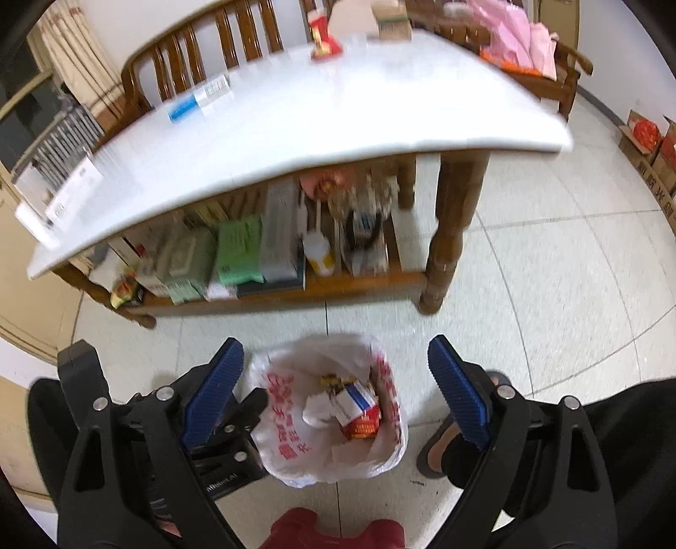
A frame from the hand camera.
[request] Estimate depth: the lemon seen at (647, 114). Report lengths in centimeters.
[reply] Not in view
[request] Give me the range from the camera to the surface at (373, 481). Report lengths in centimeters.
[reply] 43.7 cm
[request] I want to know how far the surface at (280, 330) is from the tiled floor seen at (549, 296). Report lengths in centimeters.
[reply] 75.6 cm
